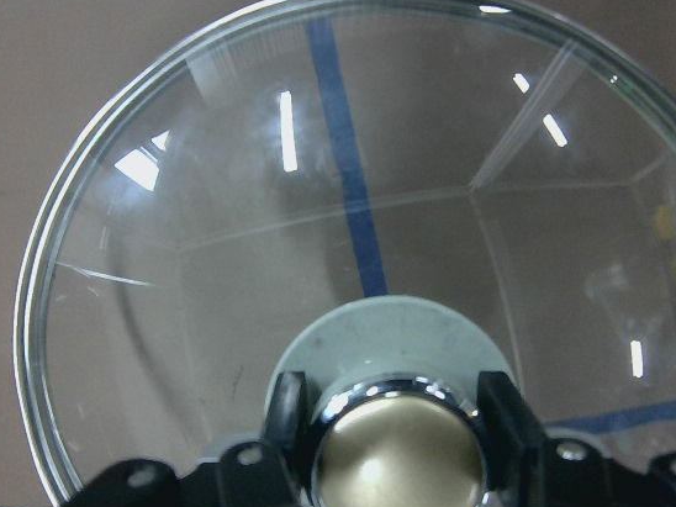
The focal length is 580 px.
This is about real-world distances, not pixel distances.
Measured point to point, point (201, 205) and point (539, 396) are 16 cm apart.
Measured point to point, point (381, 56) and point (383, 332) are 12 cm apart.
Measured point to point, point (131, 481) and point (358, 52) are 16 cm apart.
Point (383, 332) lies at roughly 14 cm from the camera.
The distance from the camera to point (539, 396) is 24 cm.
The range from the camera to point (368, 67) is 21 cm.
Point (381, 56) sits 21 cm from the camera.
